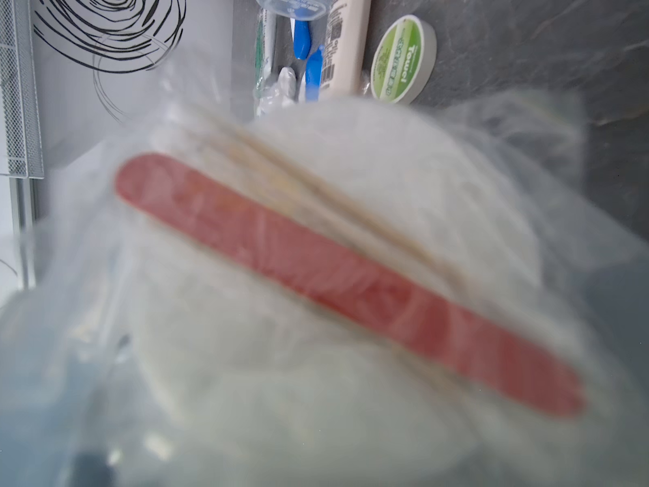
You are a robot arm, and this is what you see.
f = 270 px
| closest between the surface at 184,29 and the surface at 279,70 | The surface at 279,70 |
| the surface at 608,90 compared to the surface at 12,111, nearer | The surface at 608,90 |
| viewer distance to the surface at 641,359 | 9cm |
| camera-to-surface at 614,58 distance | 9cm |
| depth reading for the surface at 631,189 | 9cm |
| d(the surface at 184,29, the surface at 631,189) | 83cm |
